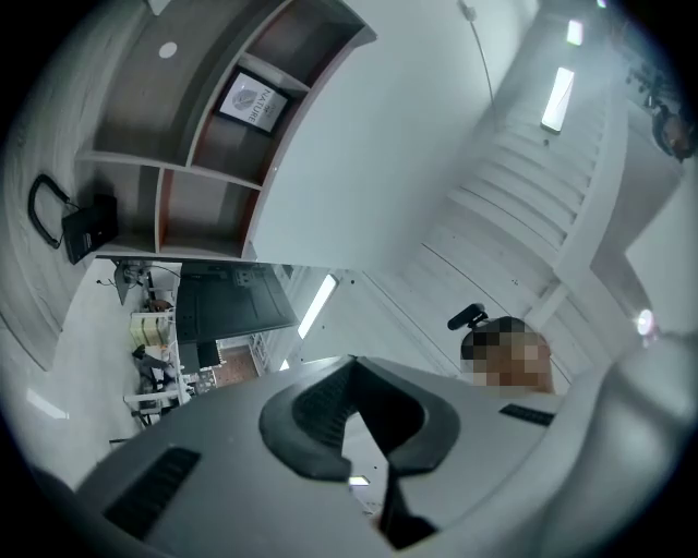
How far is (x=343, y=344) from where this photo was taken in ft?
8.146

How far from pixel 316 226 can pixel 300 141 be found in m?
0.379

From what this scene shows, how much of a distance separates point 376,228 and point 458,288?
1065mm

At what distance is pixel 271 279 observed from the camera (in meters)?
1.190

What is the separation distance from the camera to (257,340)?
4446mm

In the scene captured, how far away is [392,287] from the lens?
194.7cm

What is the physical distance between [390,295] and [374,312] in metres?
0.324

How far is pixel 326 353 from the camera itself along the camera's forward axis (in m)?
2.741

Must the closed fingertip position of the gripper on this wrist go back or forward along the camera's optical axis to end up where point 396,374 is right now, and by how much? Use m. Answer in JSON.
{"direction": "back", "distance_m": 0.027}

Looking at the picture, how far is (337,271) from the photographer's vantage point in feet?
8.100

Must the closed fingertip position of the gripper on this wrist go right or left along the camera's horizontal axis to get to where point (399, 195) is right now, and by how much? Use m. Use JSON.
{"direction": "right", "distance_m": 0.296}

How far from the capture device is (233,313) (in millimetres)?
805

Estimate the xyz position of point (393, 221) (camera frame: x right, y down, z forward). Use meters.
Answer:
(0.290, -0.406, 1.106)

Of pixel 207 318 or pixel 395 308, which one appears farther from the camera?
pixel 395 308

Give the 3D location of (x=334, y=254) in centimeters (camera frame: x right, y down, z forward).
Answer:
(-10.6, -15.0, 98.0)

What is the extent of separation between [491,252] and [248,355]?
6156mm

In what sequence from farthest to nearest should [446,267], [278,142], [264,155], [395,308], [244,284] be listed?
[395,308] → [446,267] → [244,284] → [264,155] → [278,142]

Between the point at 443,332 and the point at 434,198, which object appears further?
the point at 443,332

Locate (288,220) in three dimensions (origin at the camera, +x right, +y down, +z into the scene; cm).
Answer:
(-27.1, -25.2, 65.8)

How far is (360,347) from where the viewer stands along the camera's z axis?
226.1 cm

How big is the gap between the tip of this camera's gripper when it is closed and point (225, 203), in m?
0.647

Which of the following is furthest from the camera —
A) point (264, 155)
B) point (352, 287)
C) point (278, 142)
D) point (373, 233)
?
point (352, 287)

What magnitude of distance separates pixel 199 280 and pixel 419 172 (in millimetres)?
1551

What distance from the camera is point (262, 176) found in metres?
0.418

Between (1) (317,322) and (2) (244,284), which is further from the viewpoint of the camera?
(1) (317,322)

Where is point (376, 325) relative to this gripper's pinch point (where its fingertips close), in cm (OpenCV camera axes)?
(31.6, 54.7, 197.6)

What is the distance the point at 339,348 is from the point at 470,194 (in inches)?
104.23
